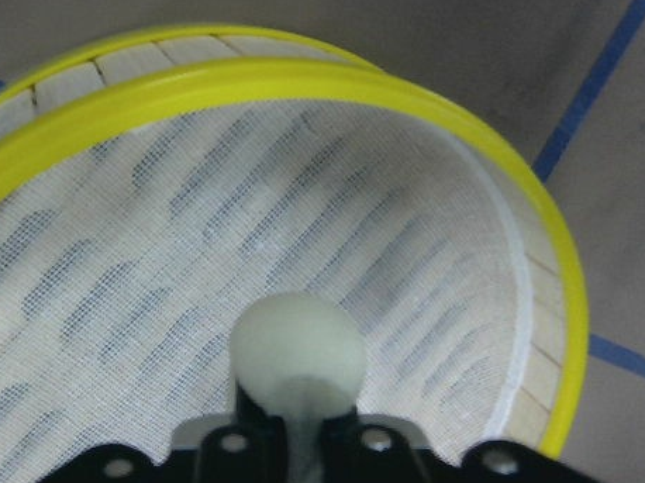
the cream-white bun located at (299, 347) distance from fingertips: 1.1 in.
